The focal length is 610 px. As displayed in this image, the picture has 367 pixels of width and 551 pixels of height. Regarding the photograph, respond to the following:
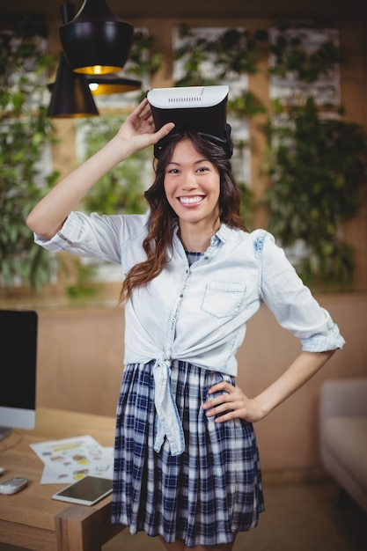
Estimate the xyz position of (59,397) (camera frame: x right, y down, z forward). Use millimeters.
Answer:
(-701, 689, 3443)

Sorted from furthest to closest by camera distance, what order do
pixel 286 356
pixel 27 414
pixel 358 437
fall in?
pixel 286 356 > pixel 358 437 > pixel 27 414

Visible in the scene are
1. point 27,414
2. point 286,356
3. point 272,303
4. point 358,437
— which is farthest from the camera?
point 286,356

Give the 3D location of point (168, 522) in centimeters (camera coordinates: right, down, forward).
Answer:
(-4, 62, 152)

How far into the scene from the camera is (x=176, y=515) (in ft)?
5.05

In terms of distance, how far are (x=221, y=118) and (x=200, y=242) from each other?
0.33m

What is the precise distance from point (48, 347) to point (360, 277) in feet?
7.02

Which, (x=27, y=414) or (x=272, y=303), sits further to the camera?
(x=27, y=414)

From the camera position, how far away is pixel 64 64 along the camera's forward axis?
7.48 ft

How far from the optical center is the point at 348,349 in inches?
142

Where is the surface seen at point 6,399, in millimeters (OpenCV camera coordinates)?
(-645, 451, 2221)

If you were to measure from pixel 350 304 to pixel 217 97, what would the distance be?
2.40 m

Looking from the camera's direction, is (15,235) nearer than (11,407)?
No

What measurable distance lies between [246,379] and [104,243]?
2.07m

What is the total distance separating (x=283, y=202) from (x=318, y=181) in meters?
0.26

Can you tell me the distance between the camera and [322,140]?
3.99 meters

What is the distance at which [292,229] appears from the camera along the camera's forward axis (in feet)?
13.1

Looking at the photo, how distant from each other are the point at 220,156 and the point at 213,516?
0.91m

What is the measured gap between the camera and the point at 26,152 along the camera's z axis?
388cm

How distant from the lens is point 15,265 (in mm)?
3795

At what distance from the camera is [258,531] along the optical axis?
3039 millimetres

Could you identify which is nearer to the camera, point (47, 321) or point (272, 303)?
point (272, 303)

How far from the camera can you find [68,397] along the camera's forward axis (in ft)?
11.3
